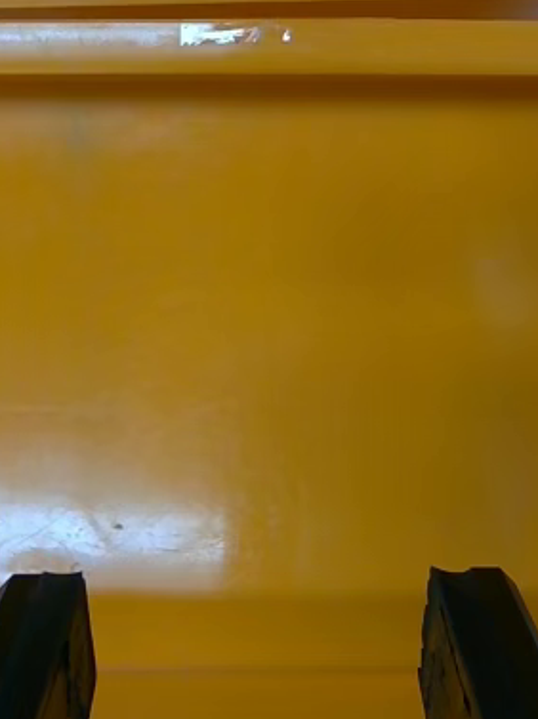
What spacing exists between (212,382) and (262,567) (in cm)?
9.1

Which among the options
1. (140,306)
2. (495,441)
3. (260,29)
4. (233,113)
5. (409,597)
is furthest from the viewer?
(409,597)

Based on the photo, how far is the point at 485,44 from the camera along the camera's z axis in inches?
7.90

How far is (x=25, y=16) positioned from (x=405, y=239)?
0.159 meters

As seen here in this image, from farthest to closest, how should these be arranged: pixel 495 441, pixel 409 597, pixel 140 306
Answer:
pixel 409 597, pixel 495 441, pixel 140 306

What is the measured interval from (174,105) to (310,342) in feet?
0.352

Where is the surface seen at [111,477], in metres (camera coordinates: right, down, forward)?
(-0.067, 0.049, 0.330)

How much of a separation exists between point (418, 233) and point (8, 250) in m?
0.160

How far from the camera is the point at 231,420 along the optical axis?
320 mm

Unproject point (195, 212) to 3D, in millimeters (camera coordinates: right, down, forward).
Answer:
(-28, -57, 284)

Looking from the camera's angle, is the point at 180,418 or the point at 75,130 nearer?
the point at 75,130

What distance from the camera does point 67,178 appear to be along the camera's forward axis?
0.279m

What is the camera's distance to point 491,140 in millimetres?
273

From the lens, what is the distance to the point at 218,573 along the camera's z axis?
34.9 cm

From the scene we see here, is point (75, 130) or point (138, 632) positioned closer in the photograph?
point (75, 130)

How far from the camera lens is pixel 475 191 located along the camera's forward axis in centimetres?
28.1

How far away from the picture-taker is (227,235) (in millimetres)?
288

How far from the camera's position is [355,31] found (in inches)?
7.82

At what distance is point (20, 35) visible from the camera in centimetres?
19.8

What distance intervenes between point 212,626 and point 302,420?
11.0 cm

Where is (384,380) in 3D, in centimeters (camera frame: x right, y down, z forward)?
(4.7, 0.8, 31.3)

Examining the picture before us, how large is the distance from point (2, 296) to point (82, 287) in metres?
0.033

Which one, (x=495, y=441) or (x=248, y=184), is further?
(x=495, y=441)
